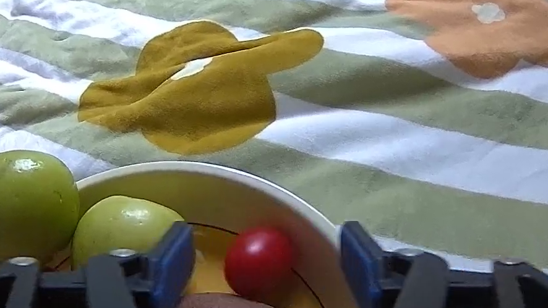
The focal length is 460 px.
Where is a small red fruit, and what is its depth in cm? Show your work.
Location: (261, 254)
Endpoints: (224, 263), (292, 263)
Apparent size = 292 - 224 = 68 px
Physical size ≈ 3.0 cm
Depth = focal length * physical size / apparent size = 460 * 3.0 / 68 = 20.3 cm
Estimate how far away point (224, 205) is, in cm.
21.4
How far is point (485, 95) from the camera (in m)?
0.497
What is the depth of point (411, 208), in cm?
42.7
